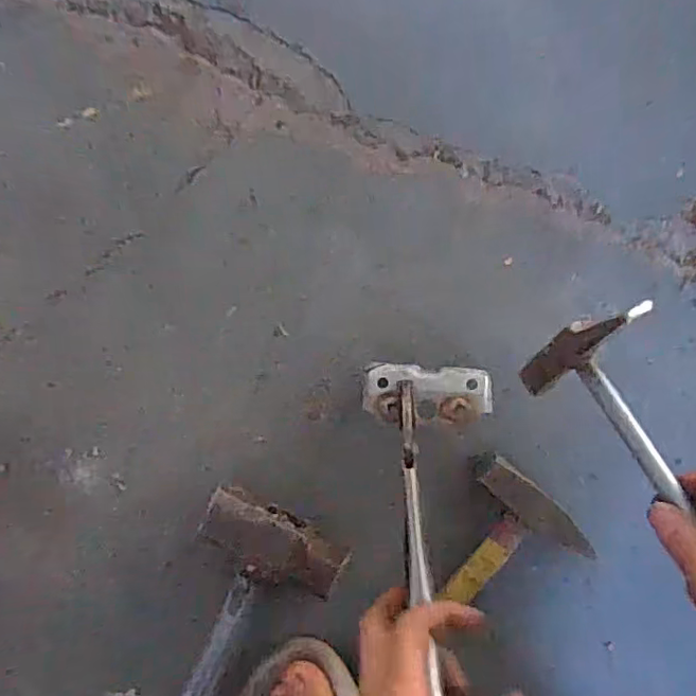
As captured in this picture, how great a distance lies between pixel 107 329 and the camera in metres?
0.49

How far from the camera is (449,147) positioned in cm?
47.0

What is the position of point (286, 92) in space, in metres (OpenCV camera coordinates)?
(-0.042, -0.183, 0.476)

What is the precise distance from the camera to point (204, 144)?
478 millimetres

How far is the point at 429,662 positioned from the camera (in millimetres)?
343

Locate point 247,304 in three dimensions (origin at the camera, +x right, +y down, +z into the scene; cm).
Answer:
(-7.3, -3.1, 48.5)

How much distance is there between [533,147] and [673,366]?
20.3cm

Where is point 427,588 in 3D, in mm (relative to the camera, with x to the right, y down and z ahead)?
(48, 144, 361)

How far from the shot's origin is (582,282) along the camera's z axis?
18.51 inches

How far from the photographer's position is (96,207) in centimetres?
48.1

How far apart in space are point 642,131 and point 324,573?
1.339 feet

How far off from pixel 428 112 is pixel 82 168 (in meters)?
0.25

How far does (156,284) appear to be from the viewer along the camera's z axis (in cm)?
48.6

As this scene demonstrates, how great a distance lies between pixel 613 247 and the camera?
470 mm

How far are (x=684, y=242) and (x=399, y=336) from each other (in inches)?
9.26

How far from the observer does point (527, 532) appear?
462mm

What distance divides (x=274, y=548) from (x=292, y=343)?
0.504ft

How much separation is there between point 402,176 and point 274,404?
0.20 m
